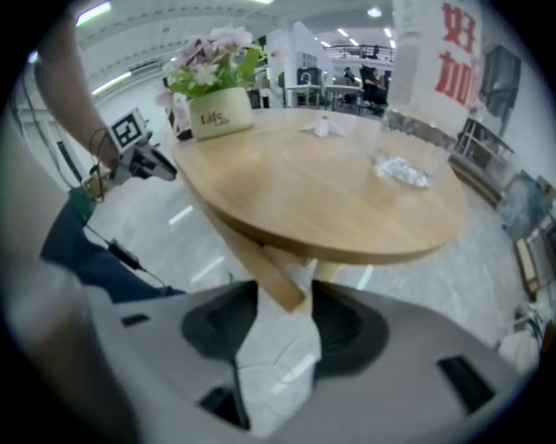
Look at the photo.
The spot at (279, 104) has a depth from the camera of 2.93 meters.
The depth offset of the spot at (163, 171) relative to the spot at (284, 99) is -2.66 meters.
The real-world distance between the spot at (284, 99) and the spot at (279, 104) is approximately 0.24 meters.
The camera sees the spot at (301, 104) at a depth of 2.94 meters.
